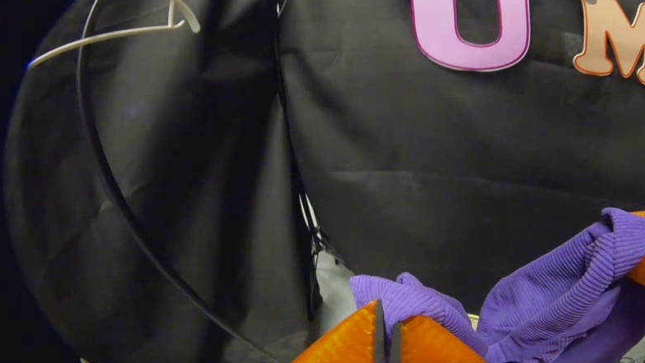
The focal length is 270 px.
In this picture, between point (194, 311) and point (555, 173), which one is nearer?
point (555, 173)

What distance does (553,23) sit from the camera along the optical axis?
275mm

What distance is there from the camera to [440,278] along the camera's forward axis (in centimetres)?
69.1

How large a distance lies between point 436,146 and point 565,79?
35.0 cm

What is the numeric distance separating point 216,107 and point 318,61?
0.275 m

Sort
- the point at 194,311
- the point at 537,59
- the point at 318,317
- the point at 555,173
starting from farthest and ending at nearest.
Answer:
the point at 318,317
the point at 194,311
the point at 555,173
the point at 537,59

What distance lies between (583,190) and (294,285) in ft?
2.802

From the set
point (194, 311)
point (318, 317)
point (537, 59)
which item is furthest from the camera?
point (318, 317)

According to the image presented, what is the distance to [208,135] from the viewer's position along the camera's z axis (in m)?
0.510

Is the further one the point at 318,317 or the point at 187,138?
the point at 318,317

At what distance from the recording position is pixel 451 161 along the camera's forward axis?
0.528 metres

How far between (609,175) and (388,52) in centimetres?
63.2

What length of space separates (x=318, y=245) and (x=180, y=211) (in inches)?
19.77

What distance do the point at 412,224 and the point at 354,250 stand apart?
0.217 m

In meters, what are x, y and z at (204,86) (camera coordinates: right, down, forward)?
(-0.252, -0.211, 0.467)

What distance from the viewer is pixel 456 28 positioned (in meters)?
0.414

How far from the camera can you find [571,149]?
375 mm

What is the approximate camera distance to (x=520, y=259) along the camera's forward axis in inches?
21.60

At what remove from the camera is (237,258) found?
0.625 metres

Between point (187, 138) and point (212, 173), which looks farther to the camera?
point (212, 173)

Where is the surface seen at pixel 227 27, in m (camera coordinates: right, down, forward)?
(-0.238, -0.377, 0.464)

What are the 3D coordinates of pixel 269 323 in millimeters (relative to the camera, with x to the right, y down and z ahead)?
(-196, 494, 708)

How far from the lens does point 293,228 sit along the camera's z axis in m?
0.715
